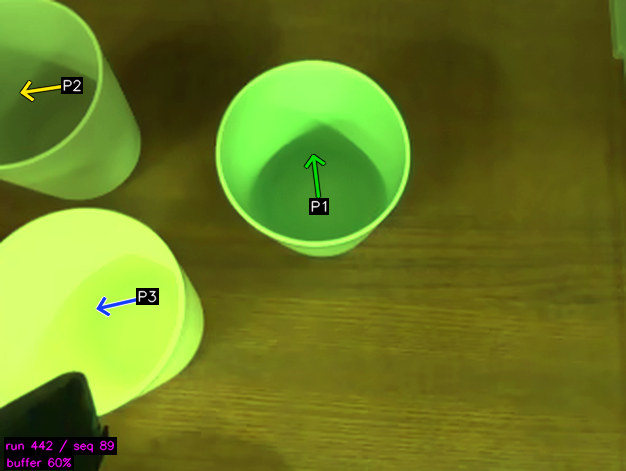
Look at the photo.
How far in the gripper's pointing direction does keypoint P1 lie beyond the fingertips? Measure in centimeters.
23.0 cm
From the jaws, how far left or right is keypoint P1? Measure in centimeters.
Left: 4.5 cm
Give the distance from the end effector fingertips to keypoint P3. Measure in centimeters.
25.3 cm
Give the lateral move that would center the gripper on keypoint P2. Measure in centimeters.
Left: 18.7 cm
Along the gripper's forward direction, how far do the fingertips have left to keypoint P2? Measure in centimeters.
22.2 cm
